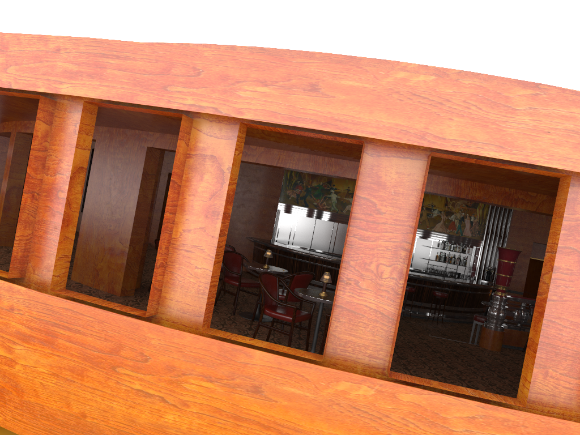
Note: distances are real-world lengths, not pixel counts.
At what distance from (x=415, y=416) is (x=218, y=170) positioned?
2077mm

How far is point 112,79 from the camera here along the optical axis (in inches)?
141

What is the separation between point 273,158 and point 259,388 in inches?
133

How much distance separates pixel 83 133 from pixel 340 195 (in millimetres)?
11859

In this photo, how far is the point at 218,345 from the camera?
3.31m

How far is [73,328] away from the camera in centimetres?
360

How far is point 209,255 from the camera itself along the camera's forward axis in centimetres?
356

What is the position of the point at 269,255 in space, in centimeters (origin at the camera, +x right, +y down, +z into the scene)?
(-29, 44, 700)

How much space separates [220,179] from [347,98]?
1.06m

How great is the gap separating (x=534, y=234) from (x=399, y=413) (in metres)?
13.5

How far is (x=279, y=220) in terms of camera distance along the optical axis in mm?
15480

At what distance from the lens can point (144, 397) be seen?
342cm

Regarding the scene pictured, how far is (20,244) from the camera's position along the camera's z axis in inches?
155

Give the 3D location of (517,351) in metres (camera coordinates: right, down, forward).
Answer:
(3.71, 2.07, 8.20)

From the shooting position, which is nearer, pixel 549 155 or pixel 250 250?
pixel 549 155

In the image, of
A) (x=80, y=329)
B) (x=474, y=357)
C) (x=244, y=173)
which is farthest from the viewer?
(x=244, y=173)

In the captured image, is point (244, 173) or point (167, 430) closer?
point (167, 430)

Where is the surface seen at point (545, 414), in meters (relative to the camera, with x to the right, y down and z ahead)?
(1.63, 1.22, 3.21)

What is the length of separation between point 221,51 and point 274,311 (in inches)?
117

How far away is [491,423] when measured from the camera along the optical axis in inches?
119

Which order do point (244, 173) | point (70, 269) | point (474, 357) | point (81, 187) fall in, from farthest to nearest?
point (244, 173), point (70, 269), point (474, 357), point (81, 187)

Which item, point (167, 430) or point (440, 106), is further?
point (167, 430)

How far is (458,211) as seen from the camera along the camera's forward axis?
49.7 feet
